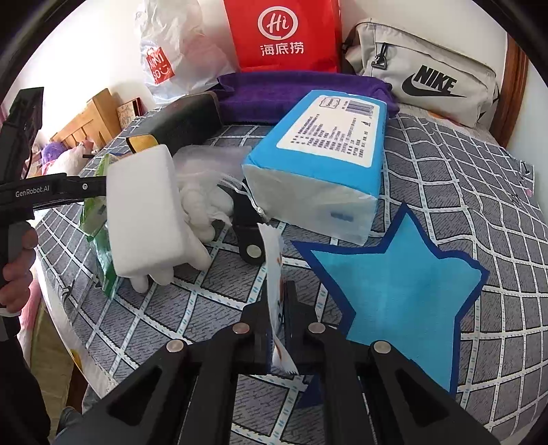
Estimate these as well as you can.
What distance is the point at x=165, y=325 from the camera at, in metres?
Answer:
I'd say 0.13 m.
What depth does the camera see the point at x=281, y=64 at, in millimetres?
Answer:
Estimated at 351 mm.
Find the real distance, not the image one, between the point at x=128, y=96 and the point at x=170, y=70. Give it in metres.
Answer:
Around 0.55 m.
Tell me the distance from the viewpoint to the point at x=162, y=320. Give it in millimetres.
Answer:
About 131 mm from the camera.
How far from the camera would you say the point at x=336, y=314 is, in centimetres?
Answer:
Somewhere near 12 cm.
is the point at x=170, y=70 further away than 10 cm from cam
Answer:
Yes
